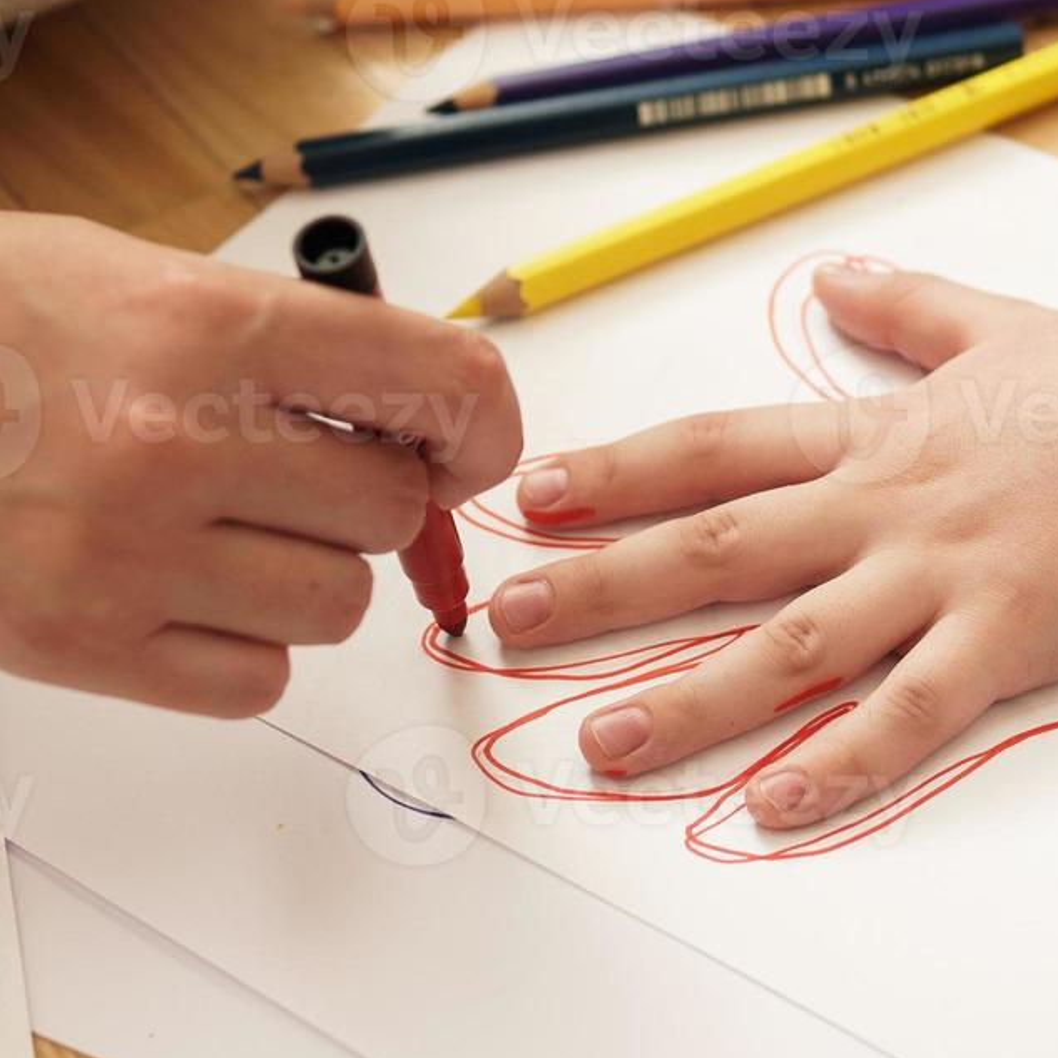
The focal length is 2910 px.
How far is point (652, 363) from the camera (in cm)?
58.2
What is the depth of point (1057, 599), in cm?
52.3
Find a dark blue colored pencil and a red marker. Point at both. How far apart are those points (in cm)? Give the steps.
Dark blue colored pencil: pixel (640, 112), depth: about 61.6 cm
Red marker: pixel (437, 537), depth: about 51.3 cm
Gap across the image: about 9.6 cm
Depth gap = 61.6 - 51.3 = 10.3 cm
Distance = sqrt(gap across the image^2 + depth gap^2) = sqrt(9.6^2 + 10.3^2) = 14.1 cm
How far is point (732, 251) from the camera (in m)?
0.60
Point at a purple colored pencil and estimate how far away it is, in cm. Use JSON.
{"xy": [866, 24], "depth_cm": 63.3}
